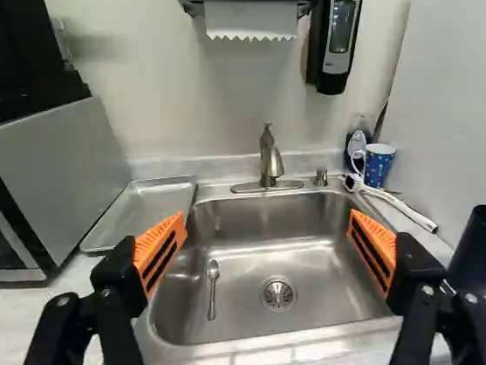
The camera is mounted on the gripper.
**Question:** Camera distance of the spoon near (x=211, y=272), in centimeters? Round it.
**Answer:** 66cm

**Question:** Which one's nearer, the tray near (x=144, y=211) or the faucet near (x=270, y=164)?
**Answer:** the faucet

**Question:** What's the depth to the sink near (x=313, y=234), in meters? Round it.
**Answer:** 0.77m

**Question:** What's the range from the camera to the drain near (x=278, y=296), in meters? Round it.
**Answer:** 0.62m

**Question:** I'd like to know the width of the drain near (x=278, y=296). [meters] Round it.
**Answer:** 0.10m

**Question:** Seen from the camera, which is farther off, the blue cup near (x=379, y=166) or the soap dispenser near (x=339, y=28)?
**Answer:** the blue cup

